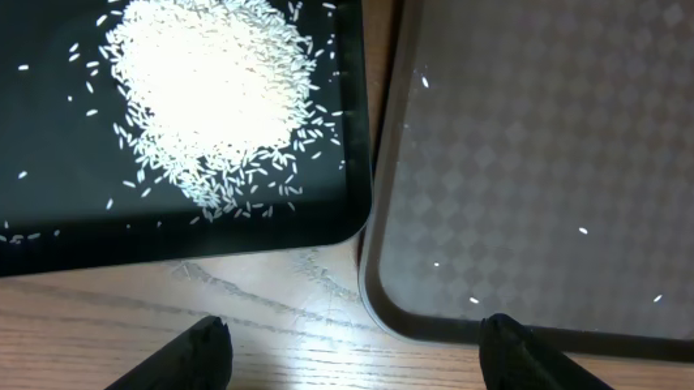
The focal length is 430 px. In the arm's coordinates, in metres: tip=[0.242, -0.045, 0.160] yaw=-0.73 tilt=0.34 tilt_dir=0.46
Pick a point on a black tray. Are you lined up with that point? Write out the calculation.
Black tray: at (9, 123)
Where the gripper would land: (313, 204)
Offset right in the image ≈ -0.169 m
Offset up in the image ≈ 0.048 m
Image right, in the arm's axes = (cos(yaw), sin(yaw)) = (cos(-0.73), sin(-0.73)) = (0.745, -0.667)
Image up, in the arm's axes = (-sin(yaw), cos(yaw)) = (0.667, 0.745)
Move = offset right × image right + offset up × image up = -0.169 × (0.745, -0.667) + 0.048 × (0.667, 0.745) = (-0.094, 0.148) m
New position = tip + move = (0.242, -0.045) + (-0.094, 0.148) = (0.148, 0.103) m
Length of the move = √((-0.094)² + 0.148²) = 0.175 m
Lined up (within 0.02 m)? 0.175 ≥ 0.02, so no
